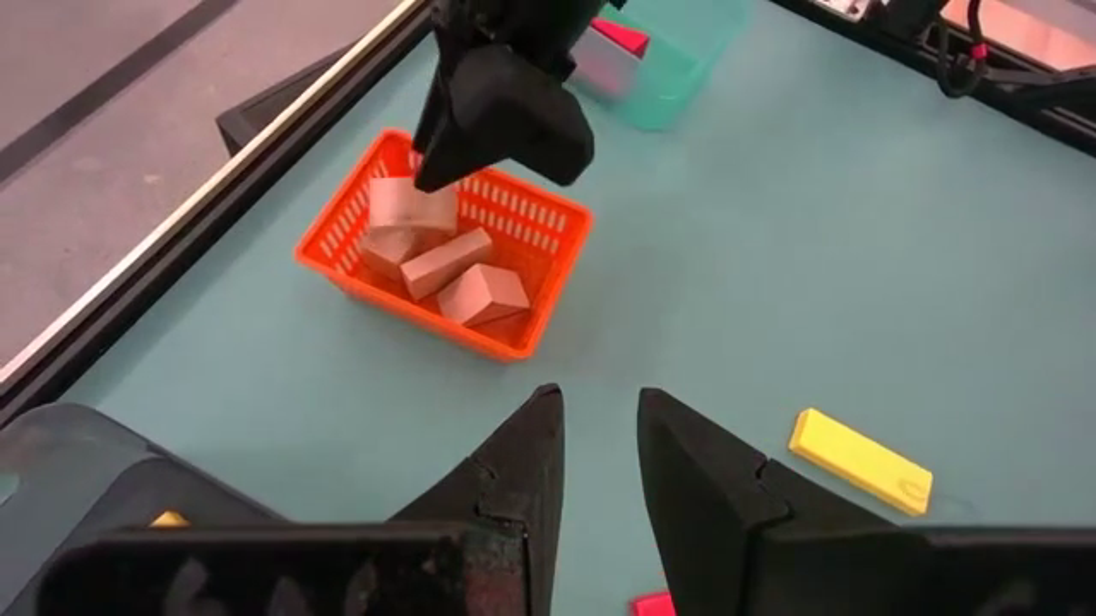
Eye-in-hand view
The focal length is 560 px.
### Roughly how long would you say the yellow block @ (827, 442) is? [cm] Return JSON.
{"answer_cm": 9.4}

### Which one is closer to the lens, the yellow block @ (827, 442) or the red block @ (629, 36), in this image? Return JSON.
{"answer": "yellow block"}

